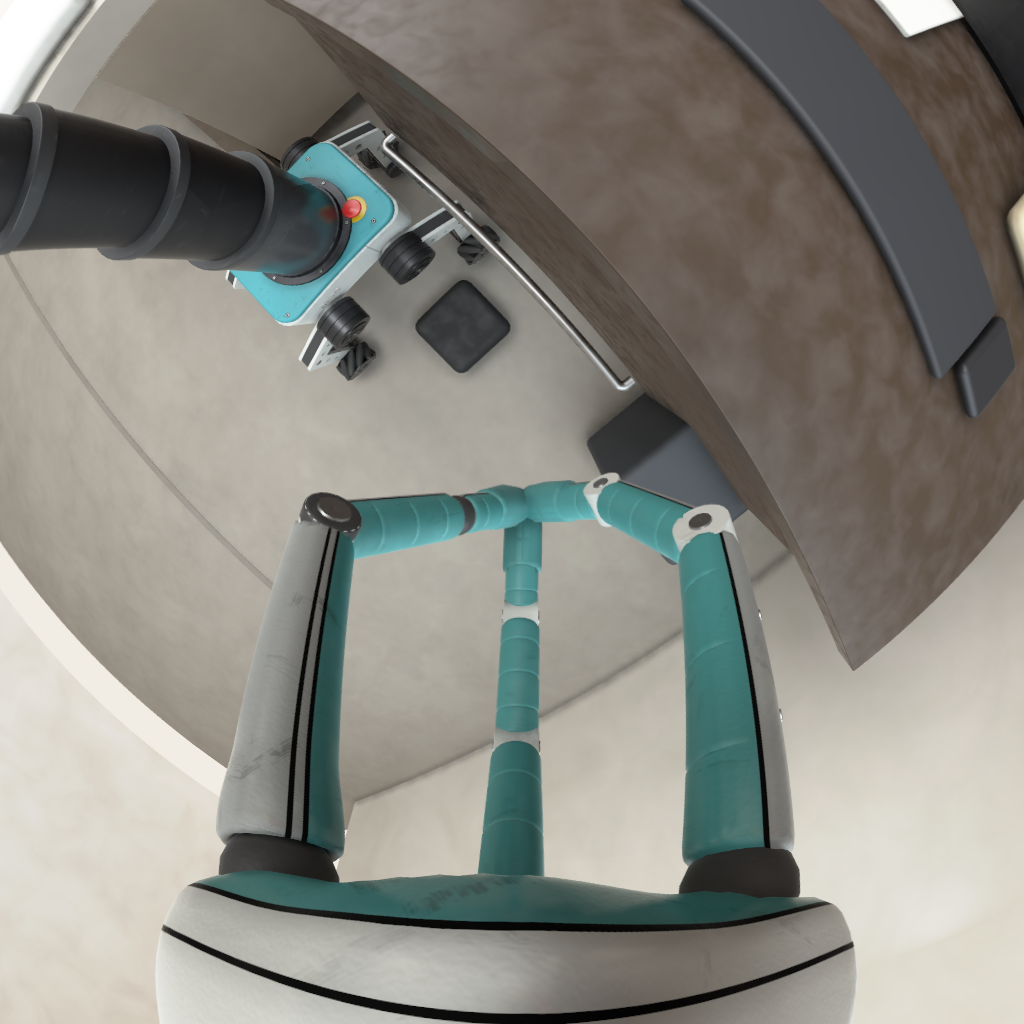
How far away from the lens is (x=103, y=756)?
1700 mm

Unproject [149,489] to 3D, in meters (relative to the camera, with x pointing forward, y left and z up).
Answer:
(1.236, 1.306, 0.081)

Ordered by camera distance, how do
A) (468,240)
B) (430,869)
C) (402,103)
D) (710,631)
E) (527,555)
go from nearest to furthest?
(710,631), (527,555), (402,103), (468,240), (430,869)

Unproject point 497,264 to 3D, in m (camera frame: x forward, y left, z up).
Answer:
(0.967, 0.035, 0.600)

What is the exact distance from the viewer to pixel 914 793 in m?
0.512

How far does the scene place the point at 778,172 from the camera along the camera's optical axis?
10.06 inches

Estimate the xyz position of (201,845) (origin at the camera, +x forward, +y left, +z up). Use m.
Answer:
(1.856, 2.064, -2.217)

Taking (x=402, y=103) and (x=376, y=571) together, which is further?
(x=376, y=571)

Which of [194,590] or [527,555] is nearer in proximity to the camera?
[527,555]

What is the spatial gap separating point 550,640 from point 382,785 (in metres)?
1.321

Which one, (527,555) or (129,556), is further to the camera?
(129,556)

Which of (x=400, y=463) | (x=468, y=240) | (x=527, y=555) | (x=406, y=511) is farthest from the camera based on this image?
(x=400, y=463)

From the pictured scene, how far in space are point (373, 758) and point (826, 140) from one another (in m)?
2.341

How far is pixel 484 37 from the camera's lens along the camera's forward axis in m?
0.216

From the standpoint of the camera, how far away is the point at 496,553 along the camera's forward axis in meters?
1.303

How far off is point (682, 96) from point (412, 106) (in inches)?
15.91

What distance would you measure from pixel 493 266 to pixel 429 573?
889 millimetres

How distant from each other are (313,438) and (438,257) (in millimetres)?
597

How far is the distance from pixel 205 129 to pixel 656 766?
2.216 meters

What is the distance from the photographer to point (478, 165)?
0.489m

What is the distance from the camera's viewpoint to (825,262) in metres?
0.286

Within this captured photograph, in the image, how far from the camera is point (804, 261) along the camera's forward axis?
0.289m

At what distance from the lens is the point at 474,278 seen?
3.225ft
